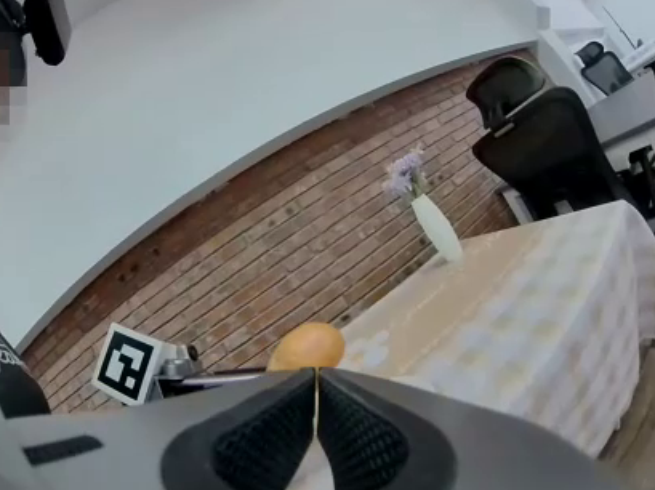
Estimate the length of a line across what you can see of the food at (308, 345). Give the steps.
True size ≈ 6.7 cm
Edges: (276, 348), (343, 342)
Size in the image = √((343 − 276)² + (348 − 342)²) = 67 px
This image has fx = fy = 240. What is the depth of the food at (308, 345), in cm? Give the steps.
Depth = focal length × true size ÷ size in the image = 240 × 6.7 ÷ 67 = 24.0 cm
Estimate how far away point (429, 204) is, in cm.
65.3
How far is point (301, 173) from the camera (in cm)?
97.9
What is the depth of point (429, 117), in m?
1.081
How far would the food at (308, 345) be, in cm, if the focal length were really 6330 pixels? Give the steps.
Depth = focal length × true size ÷ size in the image = 6330 × 6.7 ÷ 67 = 633.0 cm
